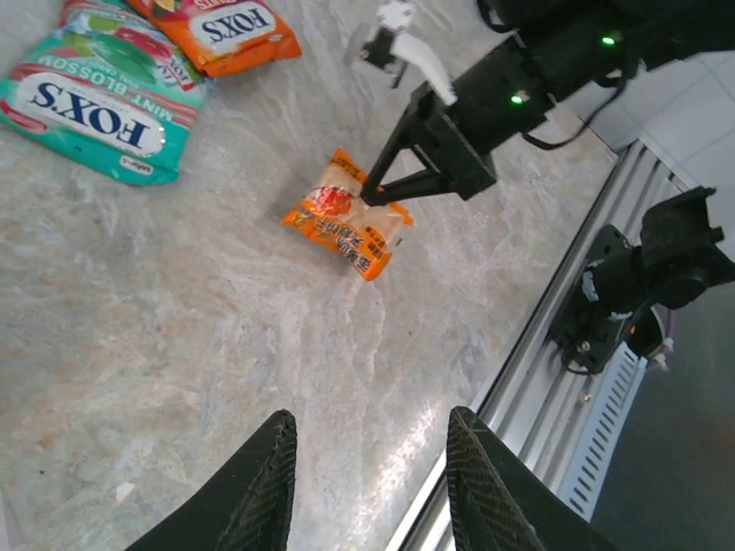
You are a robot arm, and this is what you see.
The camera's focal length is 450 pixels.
Operator: If you stood beside the camera facing the same way as the lens, which side is the green packet at (x=106, y=92) on, left or right?
(A) right
(B) left
Robot: (B) left
Operator: If this image were rotated a full 360 degrees, on which side of the green packet at (x=106, y=92) would the orange packet at (x=330, y=217) be, right or left?
(A) right
(B) left
Robot: (A) right
